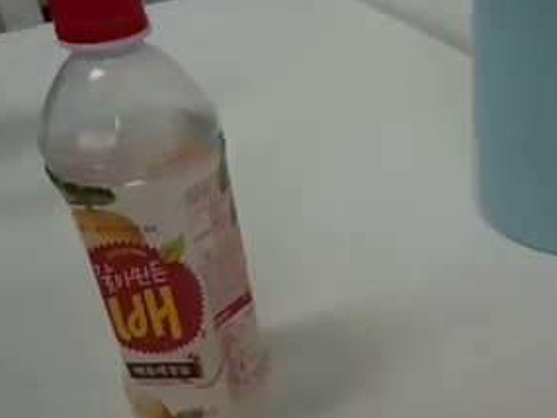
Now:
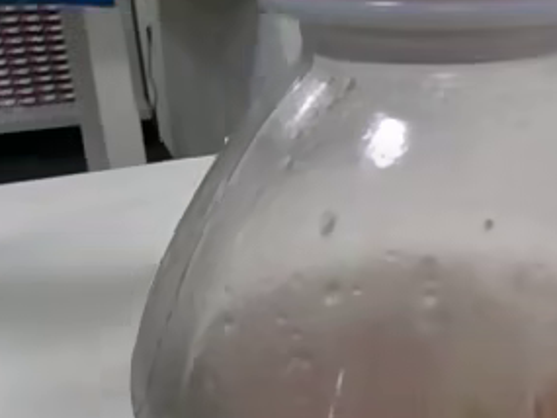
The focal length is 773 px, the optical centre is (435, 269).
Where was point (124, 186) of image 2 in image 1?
[12, 49]
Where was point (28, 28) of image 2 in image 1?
out of view
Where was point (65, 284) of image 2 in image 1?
out of view
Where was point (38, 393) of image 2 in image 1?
out of view
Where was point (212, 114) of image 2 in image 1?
out of view
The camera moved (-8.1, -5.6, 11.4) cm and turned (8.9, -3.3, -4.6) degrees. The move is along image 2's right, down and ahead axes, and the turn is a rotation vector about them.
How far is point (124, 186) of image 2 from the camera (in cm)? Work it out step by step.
Same point in image 1: (12, 49)
Lens distortion: too large to triangulate
Estimated depth ≈ 74.5 cm
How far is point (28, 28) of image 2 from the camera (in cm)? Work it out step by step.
Same point in image 1: out of view, so can't triangulate
Estimated depth ≈ 291.1 cm
